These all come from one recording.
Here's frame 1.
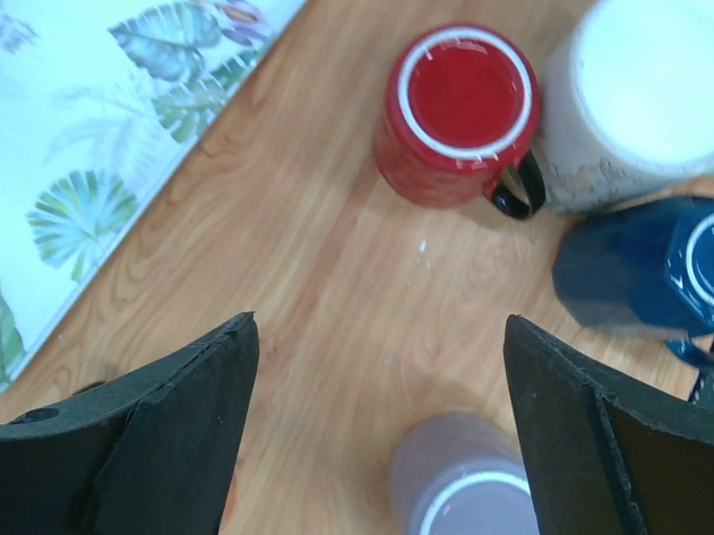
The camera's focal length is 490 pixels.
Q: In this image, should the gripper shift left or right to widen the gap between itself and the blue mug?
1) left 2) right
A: 1)
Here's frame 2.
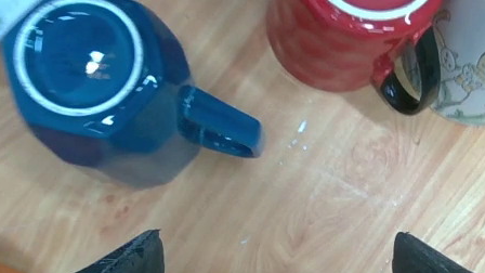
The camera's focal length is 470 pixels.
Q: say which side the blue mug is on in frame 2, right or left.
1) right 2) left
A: 2)
